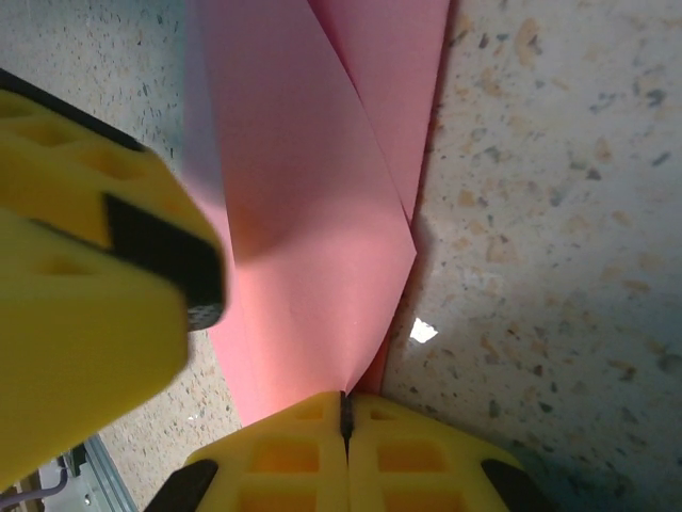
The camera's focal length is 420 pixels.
**Question:** How far into the scene is the spot at (163, 230), counting from the camera (mm)? No need to be exact.
**Answer:** 68

**Question:** Report the depth value at the spot at (461, 251). (in mm) No need to be exact.
**Answer:** 70

**Question:** I'm checking: the spot at (178, 237) further than 29 mm from the camera? (yes/no)
**Answer:** Yes.

**Question:** So is the spot at (296, 236) further from the camera than 200 mm, would you say? (yes/no)
**Answer:** No.

**Question:** Checking: how far is the spot at (427, 368) from my camera right now (mm)? No need to be exact.
**Answer:** 79

**Question:** Depth estimate for the spot at (112, 243), please. (in mm) No need to be exact.
**Answer:** 68

**Question:** Tell me how far into the scene the spot at (528, 381) sits, measured from the camera. (in mm) No need to be exact.
**Answer:** 65

